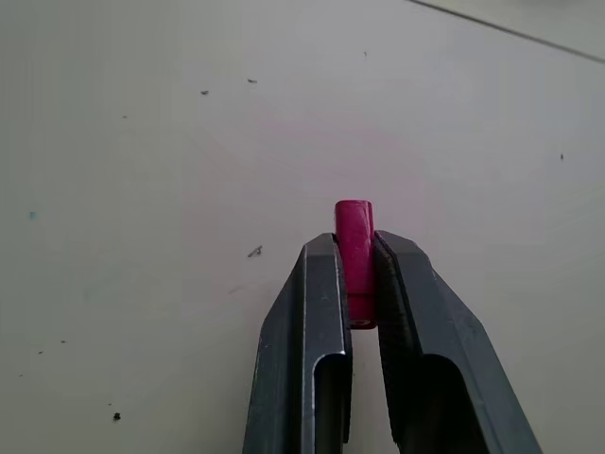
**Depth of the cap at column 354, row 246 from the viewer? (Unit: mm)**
93 millimeters.

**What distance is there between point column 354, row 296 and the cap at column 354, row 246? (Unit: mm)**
13 millimeters.

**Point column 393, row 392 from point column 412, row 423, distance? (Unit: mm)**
6 millimeters.

